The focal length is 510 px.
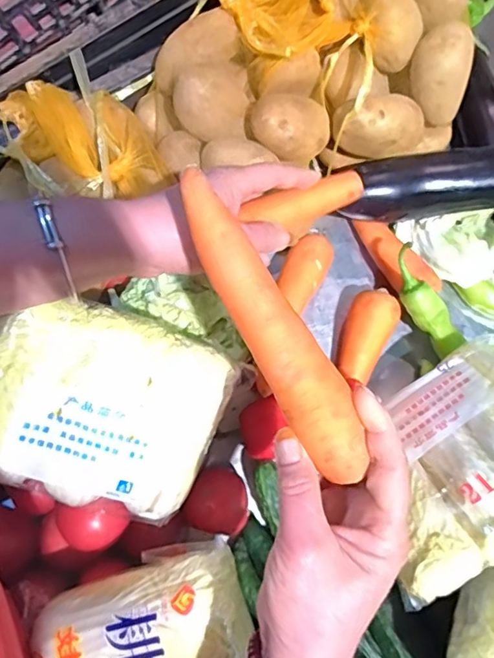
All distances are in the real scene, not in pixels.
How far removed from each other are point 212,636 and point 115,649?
0.221 ft

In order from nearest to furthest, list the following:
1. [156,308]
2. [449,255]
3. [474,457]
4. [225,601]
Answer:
[225,601], [474,457], [156,308], [449,255]

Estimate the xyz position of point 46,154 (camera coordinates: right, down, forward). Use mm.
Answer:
(-187, -164, 481)

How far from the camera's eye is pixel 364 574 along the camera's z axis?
0.260 m

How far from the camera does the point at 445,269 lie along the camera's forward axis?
0.533 meters

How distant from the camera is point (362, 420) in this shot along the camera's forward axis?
0.282 m

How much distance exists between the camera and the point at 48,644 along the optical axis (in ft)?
1.176

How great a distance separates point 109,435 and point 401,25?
0.431 m

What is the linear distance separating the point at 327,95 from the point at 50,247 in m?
0.337

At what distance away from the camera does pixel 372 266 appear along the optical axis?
56.4 cm

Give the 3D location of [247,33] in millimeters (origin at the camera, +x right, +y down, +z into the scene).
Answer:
(0, -274, 476)

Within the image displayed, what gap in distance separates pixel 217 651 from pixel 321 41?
50.7cm

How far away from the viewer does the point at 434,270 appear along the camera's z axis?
536mm

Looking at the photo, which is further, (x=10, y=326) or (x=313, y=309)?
(x=313, y=309)

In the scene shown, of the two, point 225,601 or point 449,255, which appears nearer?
point 225,601

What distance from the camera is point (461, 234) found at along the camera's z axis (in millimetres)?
524

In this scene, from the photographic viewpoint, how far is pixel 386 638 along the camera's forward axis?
0.431 m

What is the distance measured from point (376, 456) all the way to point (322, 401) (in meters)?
0.042

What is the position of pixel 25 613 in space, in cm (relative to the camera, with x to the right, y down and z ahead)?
(-17.1, 21.9, 39.6)

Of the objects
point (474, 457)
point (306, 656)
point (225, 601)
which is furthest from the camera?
point (474, 457)

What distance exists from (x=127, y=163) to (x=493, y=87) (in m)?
0.395

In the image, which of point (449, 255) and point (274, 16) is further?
point (449, 255)

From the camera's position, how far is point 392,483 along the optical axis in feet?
0.897
